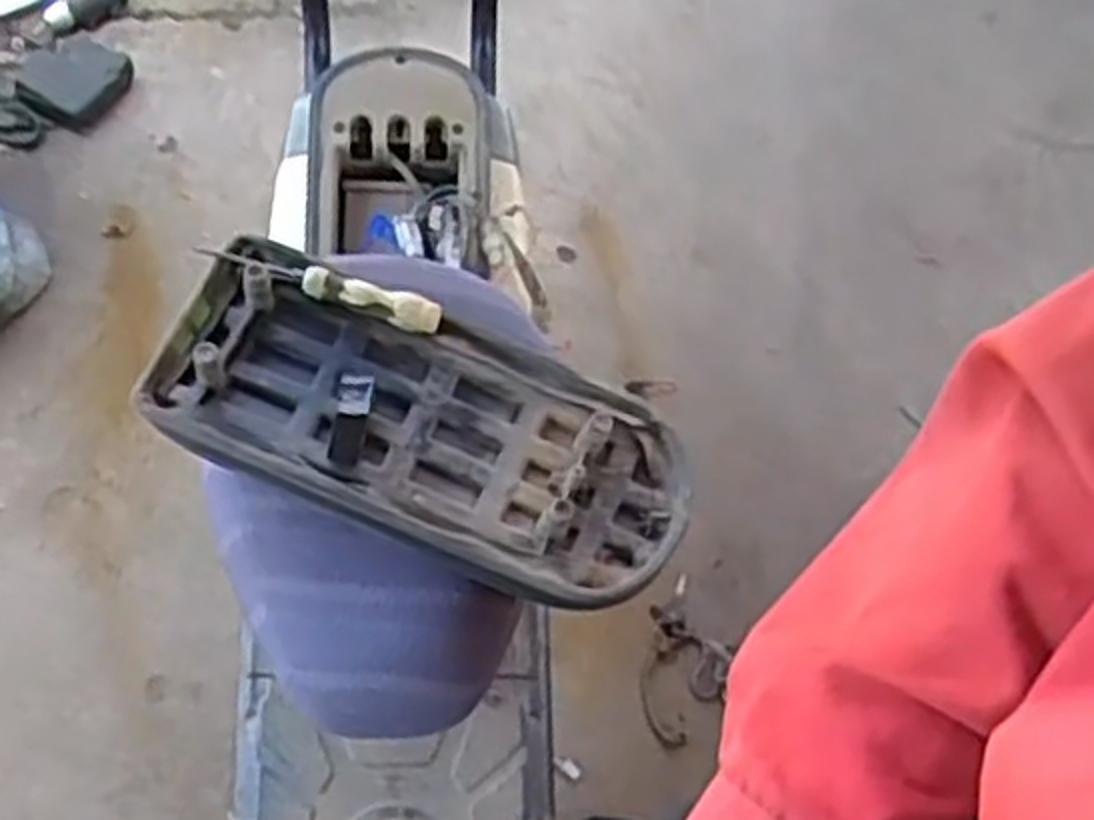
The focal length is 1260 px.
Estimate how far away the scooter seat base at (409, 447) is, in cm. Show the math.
Edges: (178, 318), (682, 538)
Actual size ~ 30.5 cm
Size in pixels = sqrt((682 - 178)**2 + (538 - 318)**2) = 550 px
Depth = focal length * actual size / size in pixels = 1260 * 30.5 / 550 = 69.9 cm
